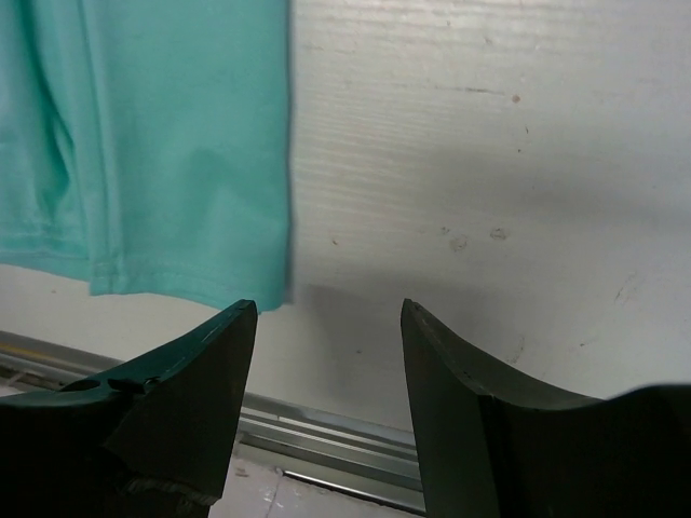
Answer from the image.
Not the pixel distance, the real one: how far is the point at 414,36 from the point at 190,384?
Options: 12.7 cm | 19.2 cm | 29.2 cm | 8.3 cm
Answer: 12.7 cm
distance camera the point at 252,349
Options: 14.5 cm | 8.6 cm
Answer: 14.5 cm
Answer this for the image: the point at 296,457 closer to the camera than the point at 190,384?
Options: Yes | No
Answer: No
